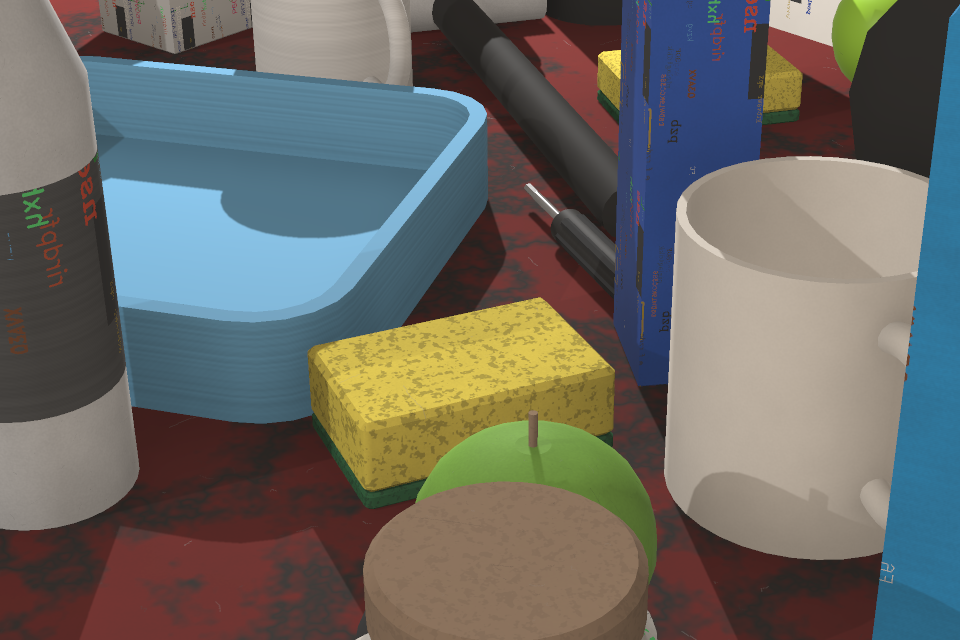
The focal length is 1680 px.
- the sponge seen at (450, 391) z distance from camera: 53.9 cm.
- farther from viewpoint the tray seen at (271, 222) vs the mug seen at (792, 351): The tray.
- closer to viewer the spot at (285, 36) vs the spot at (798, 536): The spot at (798, 536).
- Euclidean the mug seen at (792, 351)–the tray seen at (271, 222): 30.5 cm.
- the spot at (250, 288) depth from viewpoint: 66.7 cm.
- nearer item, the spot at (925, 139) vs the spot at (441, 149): The spot at (925, 139).
